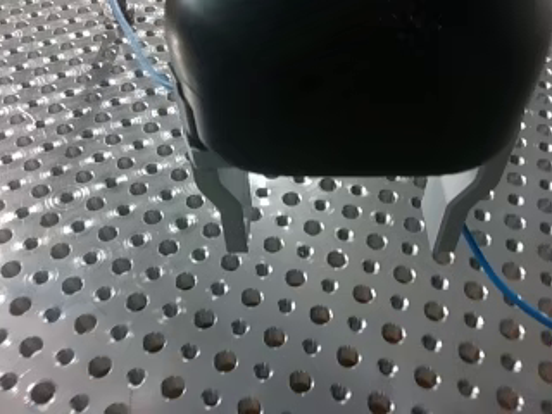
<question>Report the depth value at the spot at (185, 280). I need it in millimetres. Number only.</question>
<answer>214</answer>
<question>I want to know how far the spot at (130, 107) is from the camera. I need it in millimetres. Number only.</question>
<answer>292</answer>
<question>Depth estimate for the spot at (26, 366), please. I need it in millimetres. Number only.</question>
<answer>192</answer>
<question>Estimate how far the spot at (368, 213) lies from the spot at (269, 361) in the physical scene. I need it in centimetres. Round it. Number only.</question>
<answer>8</answer>
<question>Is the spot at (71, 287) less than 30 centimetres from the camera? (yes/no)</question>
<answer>yes</answer>
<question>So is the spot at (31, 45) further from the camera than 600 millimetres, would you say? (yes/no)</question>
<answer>no</answer>
